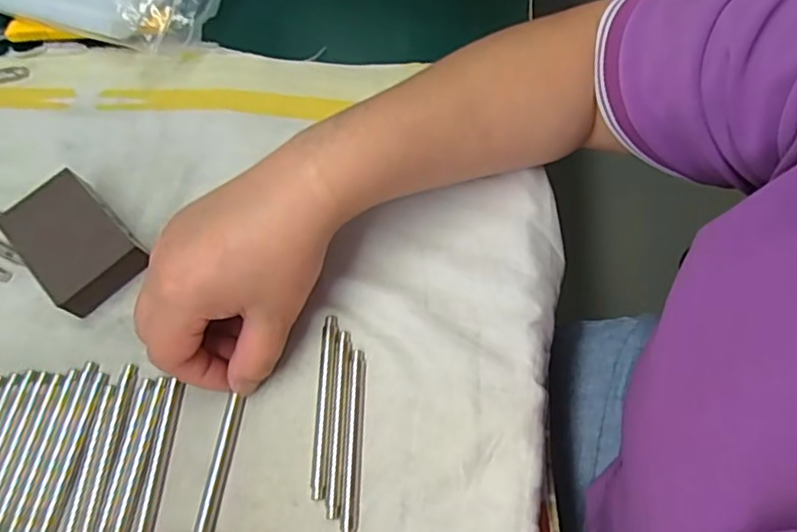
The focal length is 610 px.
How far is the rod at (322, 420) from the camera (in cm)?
32.1
